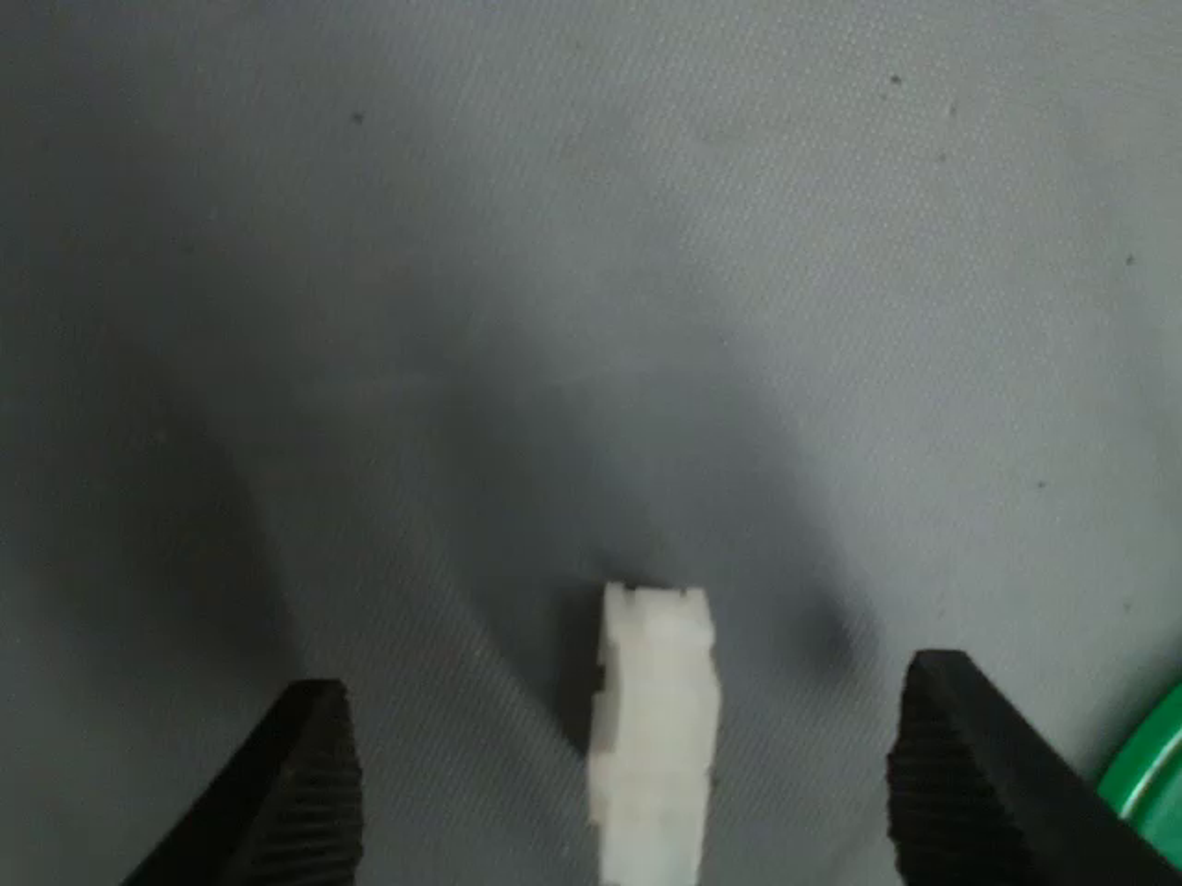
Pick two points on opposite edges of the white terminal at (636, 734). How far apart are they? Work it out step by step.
Real span ~ 1.2 cm
Endpoints: (590, 730), (715, 743)
Span in pixels = sqrt((715 - 590)**2 + (743 - 730)**2) = 126 px
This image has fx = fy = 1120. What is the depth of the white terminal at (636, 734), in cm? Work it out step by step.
Depth = focal length * real span / span in pixels = 1120 * 1.2 / 126 = 10.7 cm
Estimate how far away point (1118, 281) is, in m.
0.120
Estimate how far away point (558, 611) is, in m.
0.130
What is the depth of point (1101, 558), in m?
0.128
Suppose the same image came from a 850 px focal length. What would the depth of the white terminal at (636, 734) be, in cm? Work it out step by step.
Depth = focal length * real span / span in pixels = 850 * 1.2 / 126 = 8.1 cm
